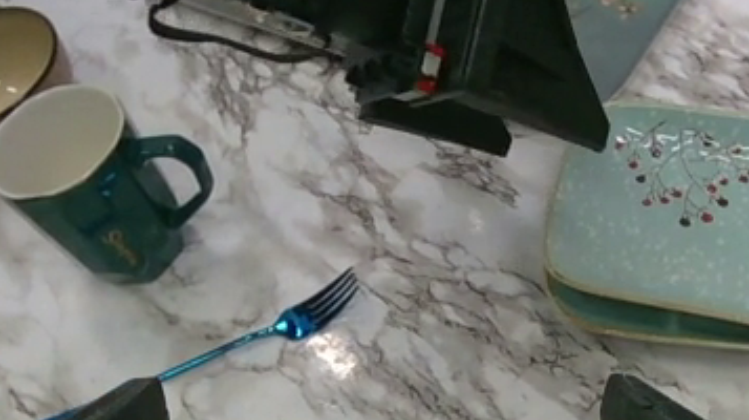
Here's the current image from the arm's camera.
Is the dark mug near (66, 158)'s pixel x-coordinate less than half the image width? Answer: yes
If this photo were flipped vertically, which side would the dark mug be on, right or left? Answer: left
